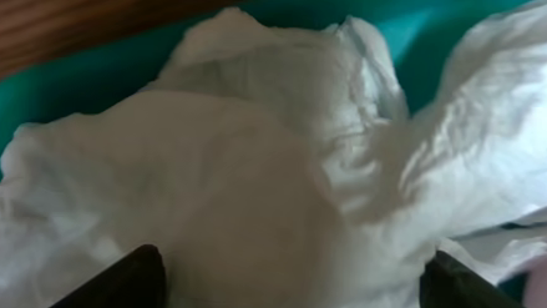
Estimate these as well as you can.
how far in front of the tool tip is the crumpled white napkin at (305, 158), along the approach Approximately 0.008 metres.
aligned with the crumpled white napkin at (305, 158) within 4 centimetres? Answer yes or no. yes
